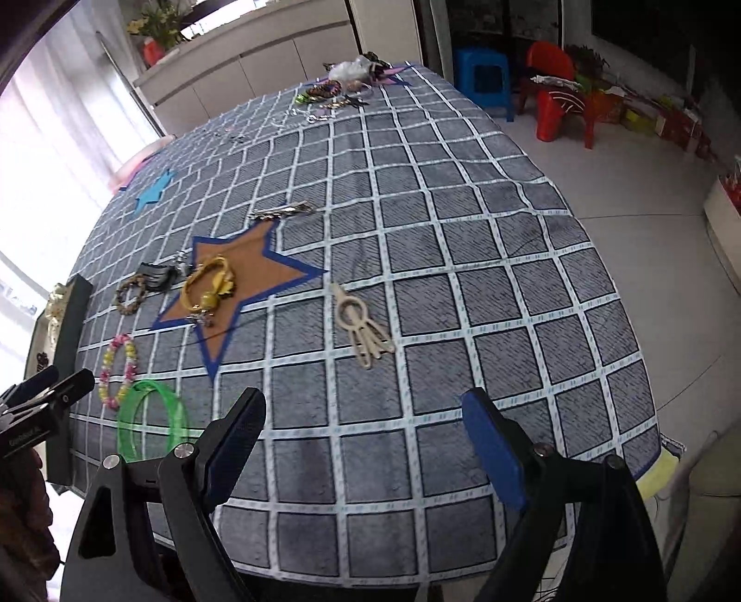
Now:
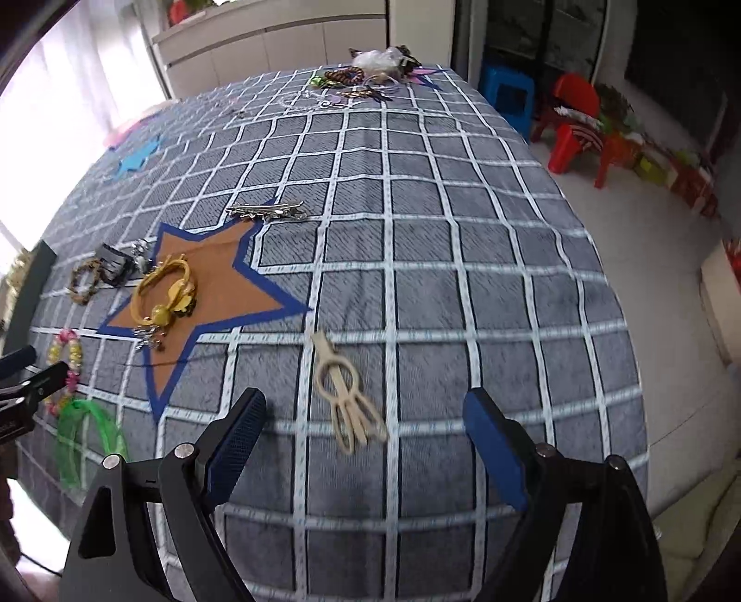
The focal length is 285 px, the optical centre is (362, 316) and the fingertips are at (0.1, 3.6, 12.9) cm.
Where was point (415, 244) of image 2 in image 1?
[398, 213]
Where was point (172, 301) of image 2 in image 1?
[217, 288]
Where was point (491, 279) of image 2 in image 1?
[461, 227]
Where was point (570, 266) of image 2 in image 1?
[532, 207]
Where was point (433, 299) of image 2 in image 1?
[417, 248]
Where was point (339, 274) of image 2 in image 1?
[344, 244]
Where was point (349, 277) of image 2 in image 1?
[352, 245]
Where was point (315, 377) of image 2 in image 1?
[336, 316]
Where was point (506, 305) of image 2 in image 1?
[477, 244]
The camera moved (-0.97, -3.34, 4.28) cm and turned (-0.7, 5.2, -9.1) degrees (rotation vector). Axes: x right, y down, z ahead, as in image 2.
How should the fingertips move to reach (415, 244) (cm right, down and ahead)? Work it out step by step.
In image 1: (398, 213)
Lens distortion: too large to triangulate
Depth by eye ≈ 15.9 cm
Right of the camera ≈ 3.0 cm
Down from the camera ≈ -4.2 cm
From the fingertips = (right, down, depth) - fingertips = (3.0, -4.2, 15.9) - (0.1, 3.6, 12.9) = (2.9, -7.8, 3.0) cm
Between the fingers? no
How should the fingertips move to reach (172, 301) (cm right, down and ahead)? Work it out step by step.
In image 1: (217, 288)
Lens distortion: too large to triangulate
Depth by eye ≈ 14.1 cm
Right of the camera ≈ -11.2 cm
Down from the camera ≈ -0.9 cm
From the fingertips = (right, down, depth) - fingertips = (-11.2, -0.9, 14.1) - (0.1, 3.6, 12.9) = (-11.3, -4.5, 1.2) cm
Between the fingers? no
